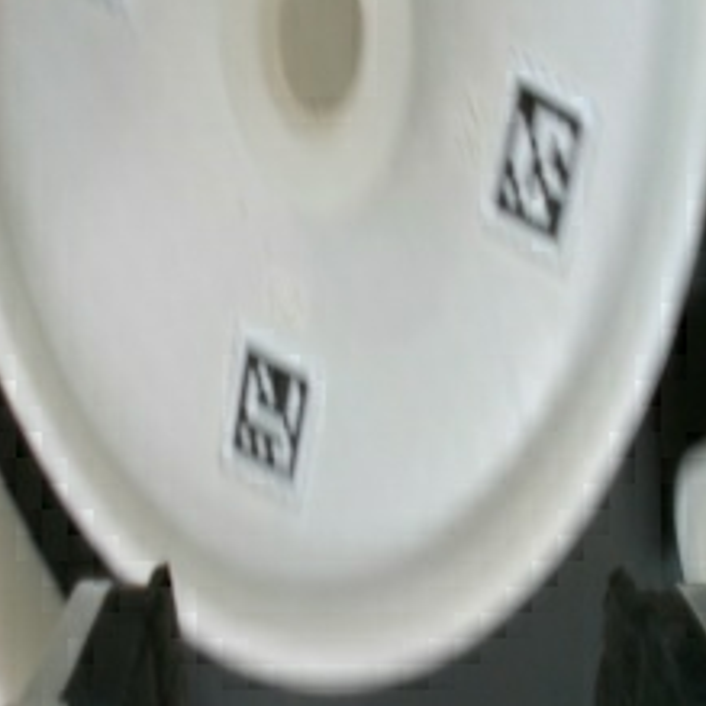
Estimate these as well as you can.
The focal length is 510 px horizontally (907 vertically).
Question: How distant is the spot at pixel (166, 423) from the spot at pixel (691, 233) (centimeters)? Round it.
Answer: approx. 16 centimeters

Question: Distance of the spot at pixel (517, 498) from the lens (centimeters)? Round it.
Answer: approx. 16 centimeters

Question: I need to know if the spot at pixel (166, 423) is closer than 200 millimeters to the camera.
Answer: yes

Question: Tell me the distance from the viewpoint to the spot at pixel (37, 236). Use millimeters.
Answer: approx. 148 millimeters

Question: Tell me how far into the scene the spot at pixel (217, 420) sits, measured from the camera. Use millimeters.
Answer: approx. 157 millimeters

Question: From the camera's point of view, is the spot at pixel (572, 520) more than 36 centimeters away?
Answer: no

